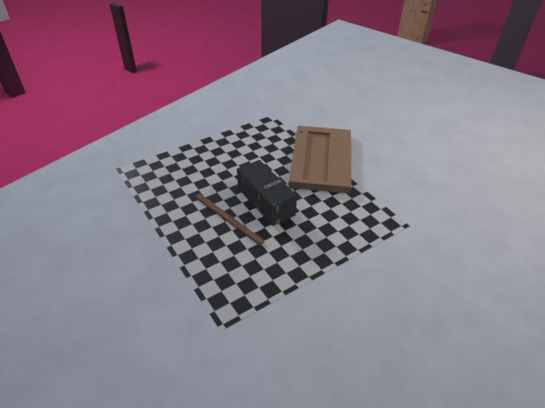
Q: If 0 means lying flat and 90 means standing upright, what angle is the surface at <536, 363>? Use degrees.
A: approx. 0°
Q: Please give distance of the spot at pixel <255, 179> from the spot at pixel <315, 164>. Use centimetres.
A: approx. 15 centimetres
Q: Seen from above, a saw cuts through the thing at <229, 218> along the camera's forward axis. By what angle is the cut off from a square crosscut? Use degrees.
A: approx. 44°
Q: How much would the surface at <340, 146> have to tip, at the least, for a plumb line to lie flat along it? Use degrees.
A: approx. 90°
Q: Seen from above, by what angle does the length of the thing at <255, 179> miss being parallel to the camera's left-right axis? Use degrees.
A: approx. 56°
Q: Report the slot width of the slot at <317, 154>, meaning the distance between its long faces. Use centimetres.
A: approx. 5 centimetres
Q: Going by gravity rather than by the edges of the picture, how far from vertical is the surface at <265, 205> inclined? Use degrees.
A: approx. 1°
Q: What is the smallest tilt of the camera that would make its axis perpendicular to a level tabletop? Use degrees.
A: approx. 47°
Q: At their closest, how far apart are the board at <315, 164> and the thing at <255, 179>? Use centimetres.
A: approx. 3 centimetres
